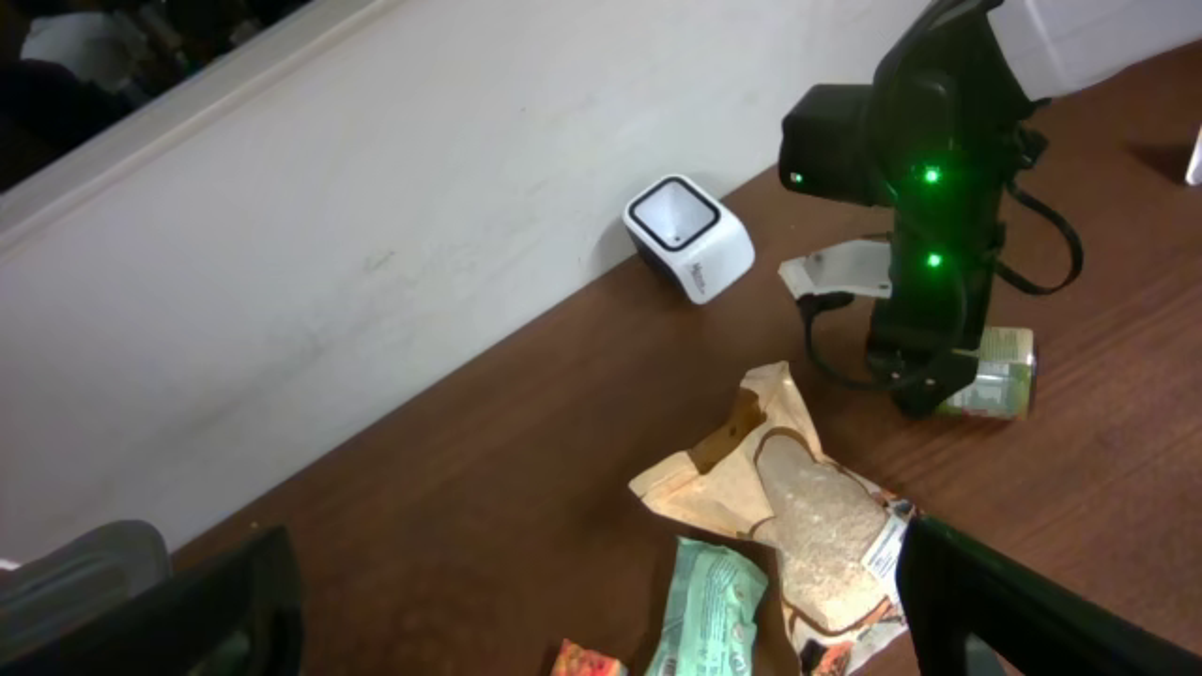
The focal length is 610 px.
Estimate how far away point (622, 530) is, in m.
0.521
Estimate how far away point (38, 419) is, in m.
0.595
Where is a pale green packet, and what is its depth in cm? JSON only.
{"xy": [720, 583], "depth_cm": 41.7}
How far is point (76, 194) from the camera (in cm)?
50.7
